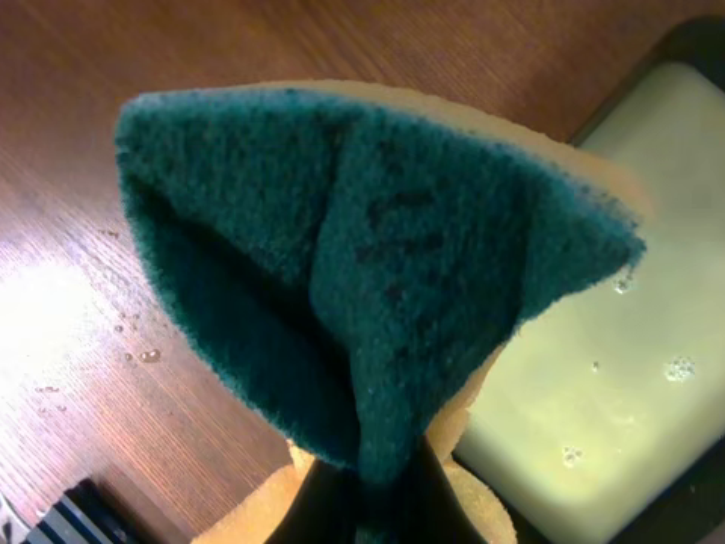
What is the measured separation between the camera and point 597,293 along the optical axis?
28.0 cm

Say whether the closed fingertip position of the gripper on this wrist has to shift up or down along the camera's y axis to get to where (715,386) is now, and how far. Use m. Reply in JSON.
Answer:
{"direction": "down", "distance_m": 0.031}

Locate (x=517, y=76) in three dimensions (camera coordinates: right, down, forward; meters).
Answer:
(0.093, -0.117, 0.289)

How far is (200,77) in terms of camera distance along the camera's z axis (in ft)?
1.061

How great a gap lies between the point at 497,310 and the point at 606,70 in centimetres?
27.0

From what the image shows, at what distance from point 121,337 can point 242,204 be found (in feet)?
1.026

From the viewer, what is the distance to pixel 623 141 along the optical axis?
275 millimetres

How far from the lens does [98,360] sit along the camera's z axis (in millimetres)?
345

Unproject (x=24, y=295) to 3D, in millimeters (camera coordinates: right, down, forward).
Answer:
(-238, 17, 354)

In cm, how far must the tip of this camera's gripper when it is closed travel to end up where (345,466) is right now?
2.0

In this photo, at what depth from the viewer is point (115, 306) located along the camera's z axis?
0.340 metres

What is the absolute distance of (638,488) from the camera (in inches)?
10.99

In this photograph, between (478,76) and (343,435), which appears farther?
(478,76)

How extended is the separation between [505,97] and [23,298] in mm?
354

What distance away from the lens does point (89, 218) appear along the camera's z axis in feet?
1.119

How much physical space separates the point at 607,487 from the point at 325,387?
0.904 ft

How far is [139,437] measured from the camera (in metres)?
0.342

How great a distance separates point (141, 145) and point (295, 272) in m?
0.027

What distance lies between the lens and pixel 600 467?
0.928ft

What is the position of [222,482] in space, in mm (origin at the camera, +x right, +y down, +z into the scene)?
(-94, 142, 332)

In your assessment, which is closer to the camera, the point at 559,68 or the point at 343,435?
the point at 343,435

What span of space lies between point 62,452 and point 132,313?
0.380ft

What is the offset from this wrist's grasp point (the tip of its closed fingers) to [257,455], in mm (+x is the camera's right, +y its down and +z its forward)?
(-72, 88, 231)

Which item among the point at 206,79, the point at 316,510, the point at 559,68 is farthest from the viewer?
the point at 206,79

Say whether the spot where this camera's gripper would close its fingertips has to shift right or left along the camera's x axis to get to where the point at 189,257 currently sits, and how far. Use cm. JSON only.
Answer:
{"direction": "left", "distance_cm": 2.8}

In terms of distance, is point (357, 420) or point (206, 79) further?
point (206, 79)

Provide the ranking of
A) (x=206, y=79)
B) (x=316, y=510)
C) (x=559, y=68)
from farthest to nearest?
(x=206, y=79)
(x=559, y=68)
(x=316, y=510)
